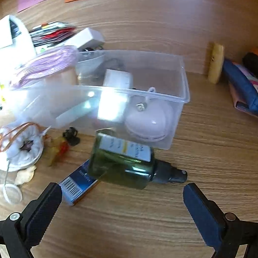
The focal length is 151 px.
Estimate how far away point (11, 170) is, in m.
0.141
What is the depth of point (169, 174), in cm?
12.9
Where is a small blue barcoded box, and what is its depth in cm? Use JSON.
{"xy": [79, 185], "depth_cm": 14.1}
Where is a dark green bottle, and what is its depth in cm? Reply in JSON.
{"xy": [124, 163], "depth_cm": 11.6}
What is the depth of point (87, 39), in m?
0.265
